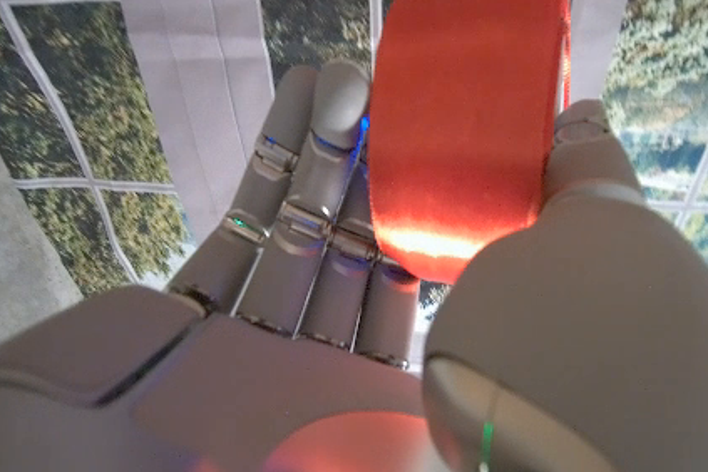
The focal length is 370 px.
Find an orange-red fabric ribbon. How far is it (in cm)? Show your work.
Pixel: (472, 69)
Edges: (372, 94), (552, 118)
Size in pixels = √((552 − 372)² + (118 − 94)²) = 182 px
Real size ≈ 4.3 cm
Depth = focal length × real size / size in pixels = 370 × 4.3 / 182 = 8.7 cm
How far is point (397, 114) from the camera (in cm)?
9.3
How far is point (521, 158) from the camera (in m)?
0.082
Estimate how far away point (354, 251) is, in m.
0.116
